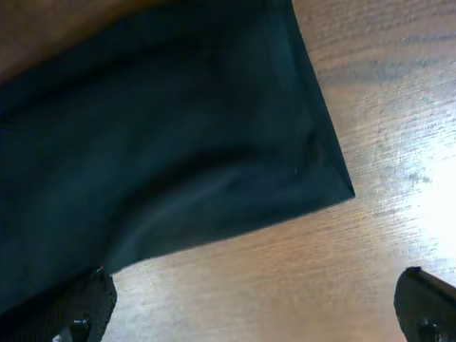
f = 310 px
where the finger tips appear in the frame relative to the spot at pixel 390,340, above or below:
above
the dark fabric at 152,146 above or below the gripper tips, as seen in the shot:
above
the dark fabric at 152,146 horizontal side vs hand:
left
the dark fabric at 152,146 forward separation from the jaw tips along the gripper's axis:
0.087 m
